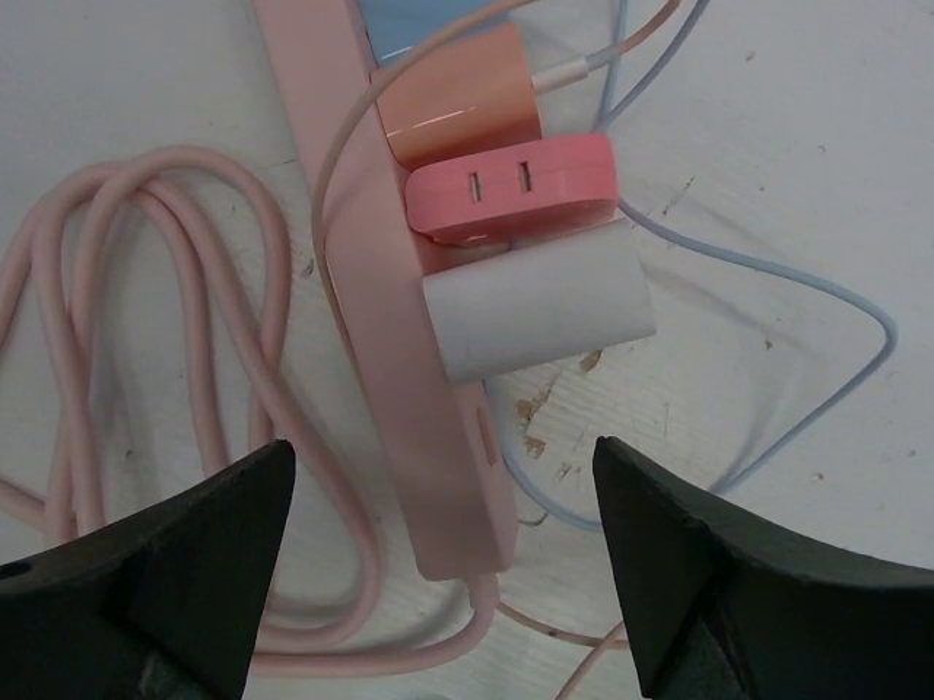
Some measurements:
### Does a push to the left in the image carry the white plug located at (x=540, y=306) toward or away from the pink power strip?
toward

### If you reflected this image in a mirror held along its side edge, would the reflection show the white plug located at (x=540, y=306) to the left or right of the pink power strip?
left

